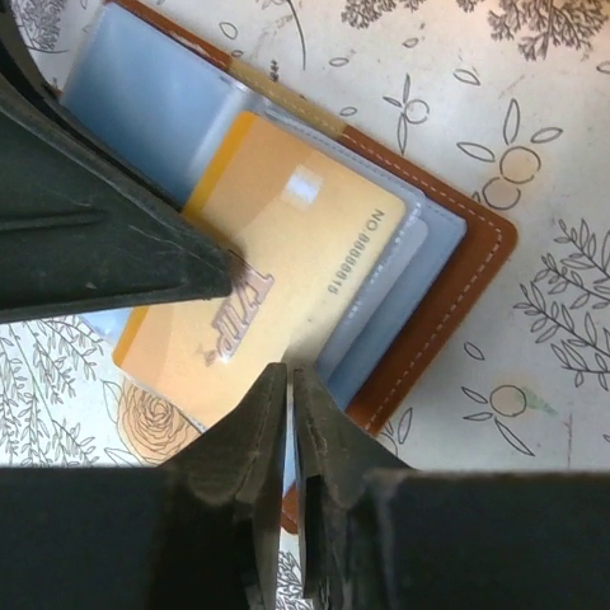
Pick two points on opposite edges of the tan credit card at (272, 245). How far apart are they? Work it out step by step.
Real size ≈ 8.4 cm
Edge pixels: (176, 405), (327, 156)
Size in the image = sqrt((327 - 176)^2 + (405 - 156)^2) = 291 px
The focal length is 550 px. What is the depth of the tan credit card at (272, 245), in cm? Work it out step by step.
Depth = focal length * real size / size in the image = 550 * 8.4 / 291 = 15.9 cm
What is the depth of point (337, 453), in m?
0.086
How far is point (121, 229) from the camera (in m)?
0.141
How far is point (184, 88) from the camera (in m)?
0.165
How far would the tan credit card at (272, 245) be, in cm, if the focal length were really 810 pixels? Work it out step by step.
Depth = focal length * real size / size in the image = 810 * 8.4 / 291 = 23.4 cm
